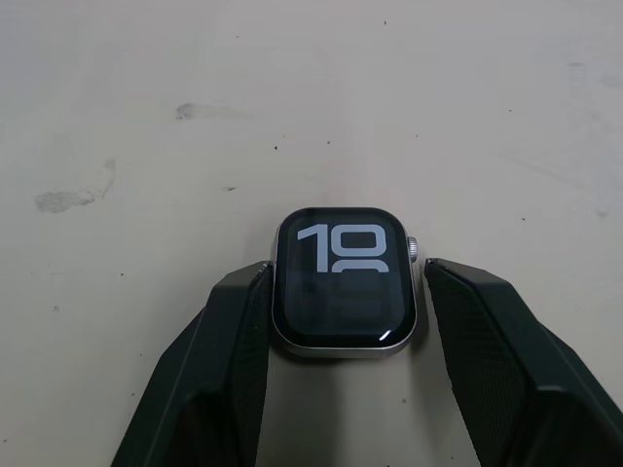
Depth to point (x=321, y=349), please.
84 millimetres
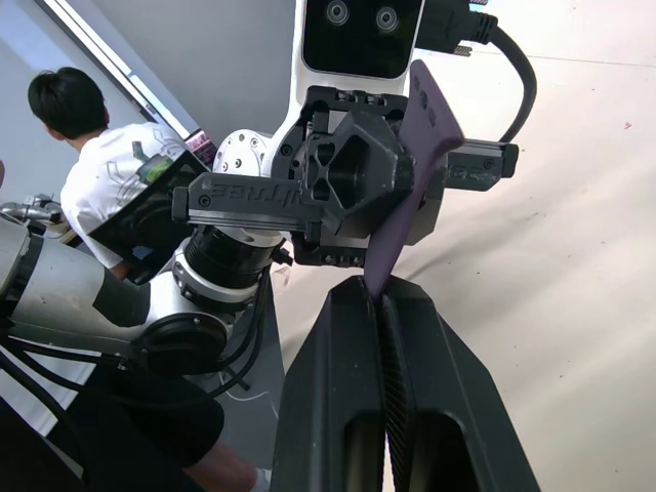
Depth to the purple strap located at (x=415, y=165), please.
76 millimetres
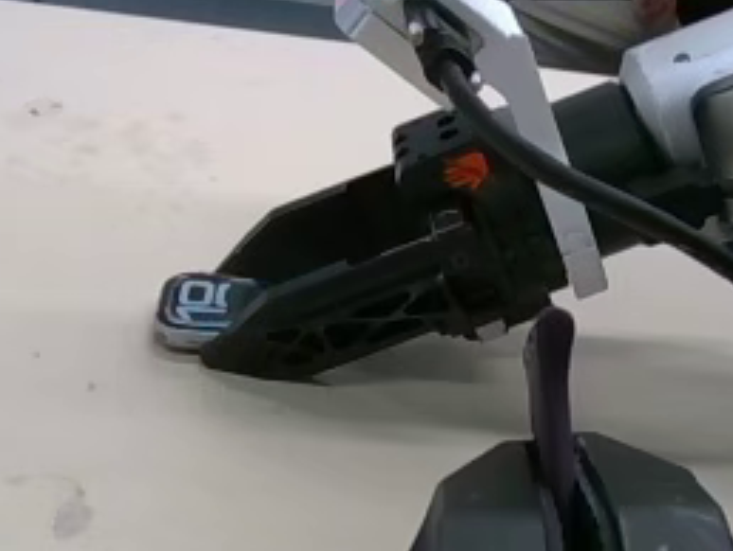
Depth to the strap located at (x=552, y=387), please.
97 millimetres
